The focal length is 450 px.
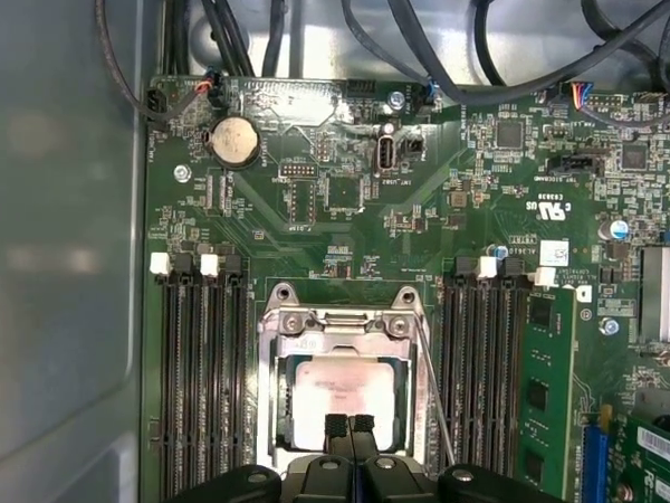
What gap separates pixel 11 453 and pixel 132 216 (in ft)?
0.33

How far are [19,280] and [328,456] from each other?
0.315 ft

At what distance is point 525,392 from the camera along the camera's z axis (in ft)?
0.62

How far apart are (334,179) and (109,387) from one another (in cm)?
12.6

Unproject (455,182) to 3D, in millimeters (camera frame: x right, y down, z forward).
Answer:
(54, -31, 201)

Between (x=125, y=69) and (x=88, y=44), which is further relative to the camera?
(x=125, y=69)

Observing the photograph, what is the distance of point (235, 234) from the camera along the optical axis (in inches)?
7.76

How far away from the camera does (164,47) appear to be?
0.21 meters

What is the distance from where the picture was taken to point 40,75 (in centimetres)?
12.3

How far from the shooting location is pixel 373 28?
21.4cm

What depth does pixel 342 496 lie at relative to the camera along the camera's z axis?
0.10 m

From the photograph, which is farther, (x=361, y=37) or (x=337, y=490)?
(x=361, y=37)

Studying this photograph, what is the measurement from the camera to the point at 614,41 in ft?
0.61

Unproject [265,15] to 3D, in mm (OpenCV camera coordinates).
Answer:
(-34, -114, 215)

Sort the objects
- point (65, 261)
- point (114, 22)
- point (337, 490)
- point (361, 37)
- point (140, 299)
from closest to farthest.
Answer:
point (337, 490)
point (65, 261)
point (114, 22)
point (140, 299)
point (361, 37)

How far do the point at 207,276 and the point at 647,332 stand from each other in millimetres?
195

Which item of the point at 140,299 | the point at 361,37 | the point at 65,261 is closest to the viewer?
the point at 65,261

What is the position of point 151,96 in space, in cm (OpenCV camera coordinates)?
(-7.8, -6.6, 18.8)

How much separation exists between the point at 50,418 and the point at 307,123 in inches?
5.83

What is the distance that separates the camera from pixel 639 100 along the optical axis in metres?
0.20

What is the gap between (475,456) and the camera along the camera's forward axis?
0.647 ft

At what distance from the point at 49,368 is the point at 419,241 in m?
0.15
